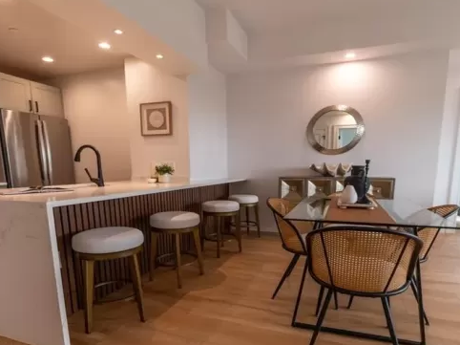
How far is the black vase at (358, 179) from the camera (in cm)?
219.5
